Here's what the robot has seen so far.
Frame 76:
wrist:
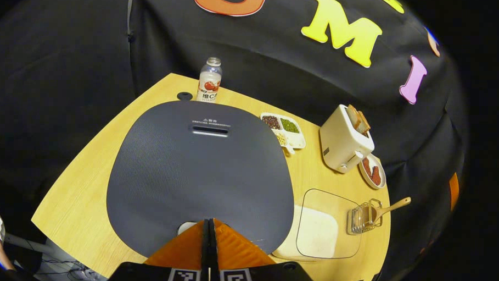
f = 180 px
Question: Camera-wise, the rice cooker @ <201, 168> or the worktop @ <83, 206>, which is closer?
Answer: The rice cooker, by the look of it.

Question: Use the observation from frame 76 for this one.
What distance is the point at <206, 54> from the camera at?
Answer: Roughly 24.2 inches.

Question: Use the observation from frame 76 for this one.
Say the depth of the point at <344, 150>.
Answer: About 18.8 inches from the camera.

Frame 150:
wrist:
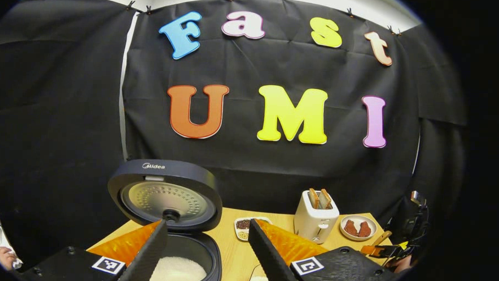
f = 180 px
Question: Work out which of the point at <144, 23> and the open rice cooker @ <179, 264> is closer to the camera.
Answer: I'd say the open rice cooker @ <179, 264>.

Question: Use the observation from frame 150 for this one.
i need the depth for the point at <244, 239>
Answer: Close to 20.0 inches.

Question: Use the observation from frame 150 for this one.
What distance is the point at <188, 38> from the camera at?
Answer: Looks like 29.9 inches.

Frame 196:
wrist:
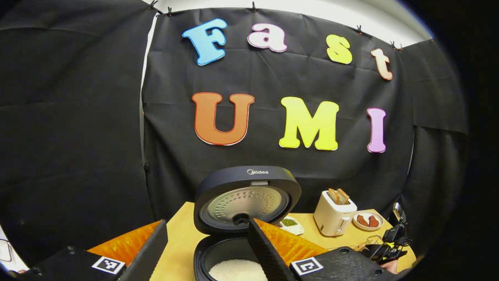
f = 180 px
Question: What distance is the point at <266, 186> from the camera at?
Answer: Looks like 12.0 inches.

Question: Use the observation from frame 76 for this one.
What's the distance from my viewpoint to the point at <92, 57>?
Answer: Somewhere near 16.3 inches.

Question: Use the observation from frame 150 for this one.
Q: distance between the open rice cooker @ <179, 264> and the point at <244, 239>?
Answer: Estimated: 9.9 inches.

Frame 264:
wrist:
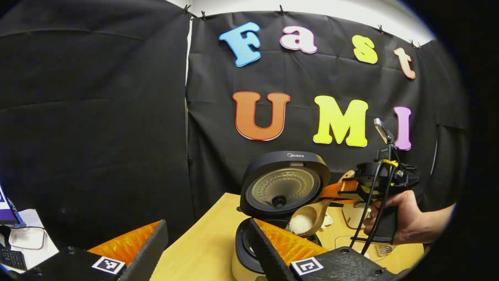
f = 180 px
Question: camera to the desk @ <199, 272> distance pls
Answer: I'd estimate 13.3 inches.

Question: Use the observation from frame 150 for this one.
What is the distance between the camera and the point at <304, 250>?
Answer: Roughly 3.5 inches.

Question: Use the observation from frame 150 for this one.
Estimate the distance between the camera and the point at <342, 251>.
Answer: Estimated at 2.8 inches.

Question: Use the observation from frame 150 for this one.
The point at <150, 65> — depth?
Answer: About 30.5 inches from the camera.

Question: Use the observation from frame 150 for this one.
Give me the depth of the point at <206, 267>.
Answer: It's 11.7 inches away.

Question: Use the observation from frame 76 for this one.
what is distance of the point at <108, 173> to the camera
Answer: Somewhere near 11.1 inches.

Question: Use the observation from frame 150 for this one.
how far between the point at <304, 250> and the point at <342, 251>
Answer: Estimated: 1.1 inches.

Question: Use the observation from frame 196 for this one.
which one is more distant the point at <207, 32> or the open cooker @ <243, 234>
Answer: Looks like the point at <207, 32>.

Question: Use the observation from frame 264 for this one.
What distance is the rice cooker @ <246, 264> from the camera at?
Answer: It's roughly 11.0 inches from the lens.

